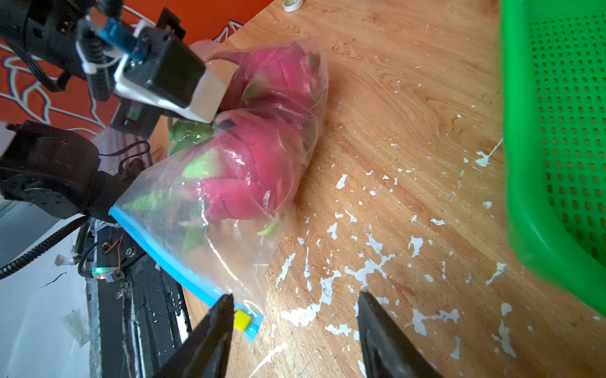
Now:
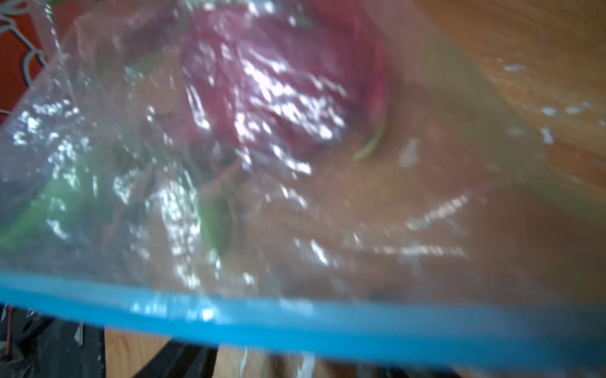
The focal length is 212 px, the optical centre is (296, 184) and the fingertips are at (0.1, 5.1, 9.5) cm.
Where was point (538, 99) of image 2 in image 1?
[398, 164]
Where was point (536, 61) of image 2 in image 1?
[403, 143]
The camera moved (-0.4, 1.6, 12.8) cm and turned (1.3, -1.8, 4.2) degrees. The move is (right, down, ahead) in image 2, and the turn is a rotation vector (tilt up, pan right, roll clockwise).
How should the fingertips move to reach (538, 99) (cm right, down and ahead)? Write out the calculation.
Same point in image 1: (398, 164)
Lens distortion: small
Without the rotation = (398, 164) rotated by (-1.3, 1.8, -4.2) degrees = (404, 161)
Disparity in x = 404 - 538 = -134 px
Pixels from centre = 404 - 296 = 108 px
Depth = (focal length * move right - pixels from centre * move ahead) / disparity = (212 * (-0.4) - 108 * 12.8) / (-134) = (-84.8 - 1382.4) / (-134) = -1467.2 / (-134) = 10.9 cm
Right of the camera: about 12.5 cm
Down from the camera: about -4.1 cm
Offset = (right, down, depth) - fingertips = (12.5, -4.1, 10.9) - (0.1, 5.1, 9.5) = (12.4, -9.2, 1.4) cm
Would the fingertips close on that exact spot? no
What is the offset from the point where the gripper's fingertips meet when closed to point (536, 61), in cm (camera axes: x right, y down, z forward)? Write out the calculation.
Same point in image 1: (403, 143)
Lens distortion: small
Without the rotation = (403, 143) rotated by (-1.3, 1.8, -4.2) degrees = (408, 139)
Disparity in x = 408 - 536 = -128 px
Pixels from centre = 408 - 296 = 112 px
Depth = (focal length * move right - pixels from centre * move ahead) / disparity = (212 * (-0.4) - 112 * 12.8) / (-128) = (-84.8 - 1433.6) / (-128) = -1518.4 / (-128) = 11.9 cm
Right of the camera: about 13.5 cm
Down from the camera: about -6.5 cm
Offset = (right, down, depth) - fingertips = (13.5, -6.5, 11.9) - (0.1, 5.1, 9.5) = (13.4, -11.6, 2.4) cm
Would the fingertips close on that exact spot? no
